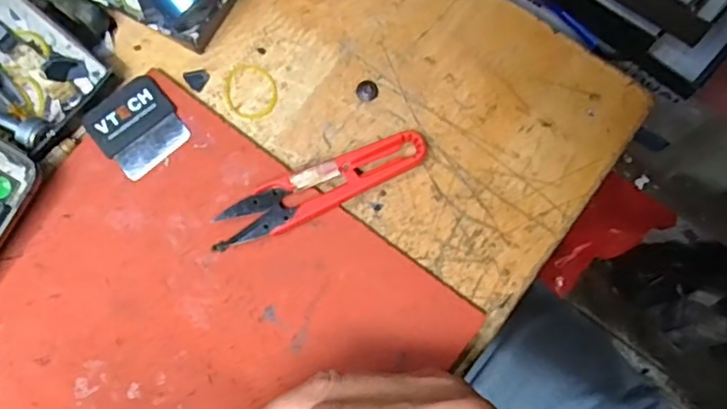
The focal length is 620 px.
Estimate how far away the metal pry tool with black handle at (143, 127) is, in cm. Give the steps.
Opposite edges: (104, 155), (170, 101)
True size: about 4.1 cm
Size in pixels = sqrt((170 - 104)^2 + (155 - 101)^2) = 85 px
Distance = focal length * true size / size in pixels = 620 * 4.1 / 85 = 29.9 cm
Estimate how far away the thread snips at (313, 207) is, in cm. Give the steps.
Opposite edges: (212, 246), (425, 139)
True size: about 11.2 cm
Size in pixels = sqrt((425 - 212)^2 + (246 - 139)^2) = 238 px
Distance = focal length * true size / size in pixels = 620 * 11.2 / 238 = 29.2 cm
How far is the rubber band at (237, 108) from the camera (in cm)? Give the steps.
Opposite edges: (250, 64), (250, 120)
True size: about 2.8 cm
Size in pixels = 120 - 64 = 56 px
Distance = focal length * true size / size in pixels = 620 * 2.8 / 56 = 31.0 cm
